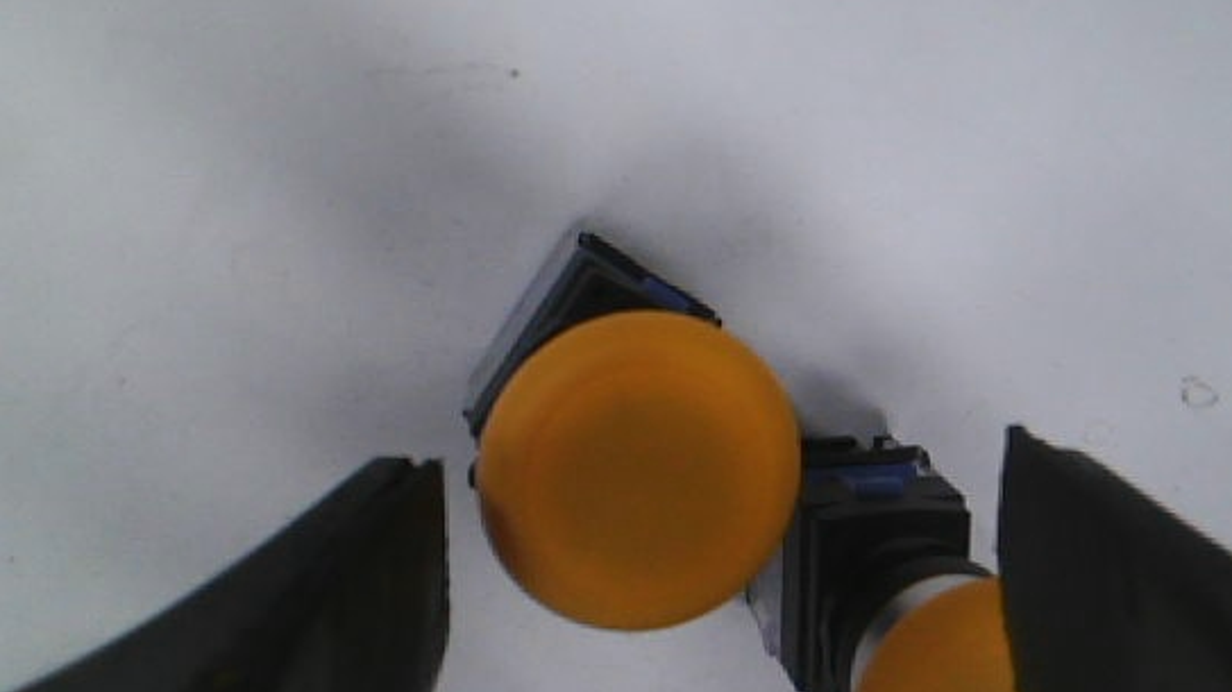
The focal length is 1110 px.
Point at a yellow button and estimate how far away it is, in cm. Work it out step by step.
Pixel: (638, 443)
Endpoints: (477, 469), (799, 469)
Size in pixels = 799 − 477 = 322 px
Physical size ≈ 3.9 cm
Distance from the camera = focal length × physical size ÷ size in pixels = 1110 × 3.9 ÷ 322 = 13.4 cm
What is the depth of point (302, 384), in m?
0.20
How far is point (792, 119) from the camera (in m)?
0.21
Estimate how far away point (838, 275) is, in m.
0.21
